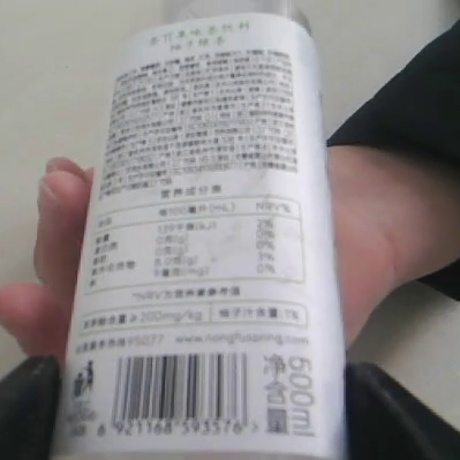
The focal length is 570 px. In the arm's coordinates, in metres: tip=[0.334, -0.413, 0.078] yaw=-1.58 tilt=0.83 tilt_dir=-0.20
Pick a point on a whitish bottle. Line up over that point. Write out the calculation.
Whitish bottle: pixel (215, 231)
Going straight down, the gripper lands at: (208, 402)
Error right in the picture ~ -0.004 m
Error up in the picture ~ 0.028 m
Picture right, in the arm's axes = (cos(yaw), sin(yaw)) = (cos(-1.58), sin(-1.58)) = (-0.009, -1.000)
Picture up, in the arm's axes = (-sin(yaw), cos(yaw)) = (1.000, -0.009)
Move = error right * picture right + error up * picture up = -0.004 * (-0.009, -1.000) + 0.028 * (1.000, -0.009) = (0.028, 0.004) m
Goal = tip + move = (0.334, -0.413) + (0.028, 0.004) = (0.362, -0.409) m
Length of the move = sqrt(0.028**2 + 0.004**2) = 0.028 m
Already lined up (within 0.02 m)? 0.028 >= 0.02, so no
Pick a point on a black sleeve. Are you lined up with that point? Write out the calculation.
Black sleeve: pixel (457, 138)
Going straight down, the gripper lands at: (208, 402)
Error right in the picture ~ 0.087 m
Error up in the picture ~ 0.094 m
Picture right, in the arm's axes = (cos(yaw), sin(yaw)) = (cos(-1.58), sin(-1.58)) = (-0.009, -1.000)
Picture up, in the arm's axes = (-sin(yaw), cos(yaw)) = (1.000, -0.009)
Move = error right * picture right + error up * picture up = 0.087 * (-0.009, -1.000) + 0.094 * (1.000, -0.009) = (0.093, -0.088) m
Goal = tip + move = (0.334, -0.413) + (0.093, -0.088) = (0.427, -0.501) m
Length of the move = sqrt(0.093**2 + (-0.088)**2) = 0.128 m
Lined up (within 0.02 m)? 0.128 >= 0.02, so no
